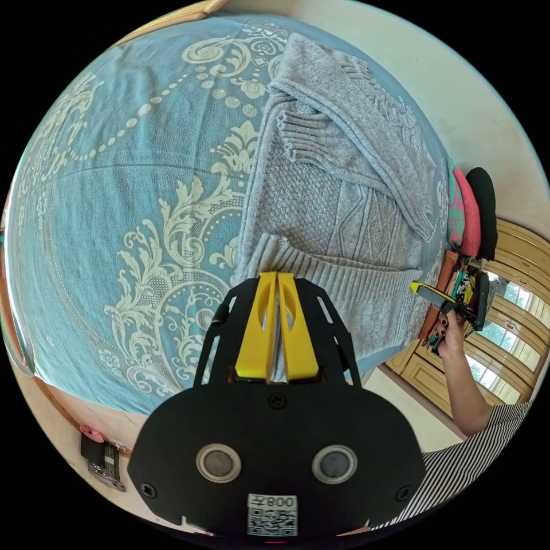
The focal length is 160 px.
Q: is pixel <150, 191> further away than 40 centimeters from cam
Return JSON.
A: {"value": false}
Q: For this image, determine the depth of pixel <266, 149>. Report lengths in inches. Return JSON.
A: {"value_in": 7.0}
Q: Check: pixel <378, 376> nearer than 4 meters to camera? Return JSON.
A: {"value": true}
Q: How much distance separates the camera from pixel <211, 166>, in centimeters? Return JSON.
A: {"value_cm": 17.8}
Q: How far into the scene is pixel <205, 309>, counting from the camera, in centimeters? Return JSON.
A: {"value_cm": 23.8}
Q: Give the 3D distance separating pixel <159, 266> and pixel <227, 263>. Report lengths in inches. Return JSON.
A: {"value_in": 4.0}
